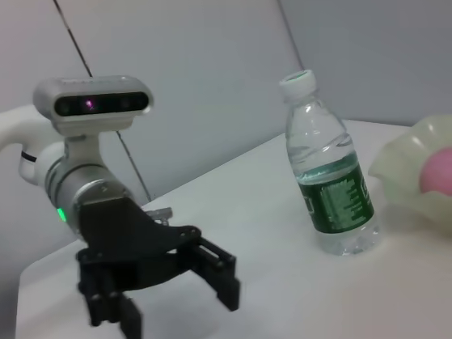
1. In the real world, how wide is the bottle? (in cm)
5.9
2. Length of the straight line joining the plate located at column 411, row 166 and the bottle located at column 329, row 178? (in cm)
12.7
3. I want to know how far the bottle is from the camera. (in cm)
44.0
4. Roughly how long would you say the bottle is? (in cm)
17.9
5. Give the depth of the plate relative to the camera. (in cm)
51.3
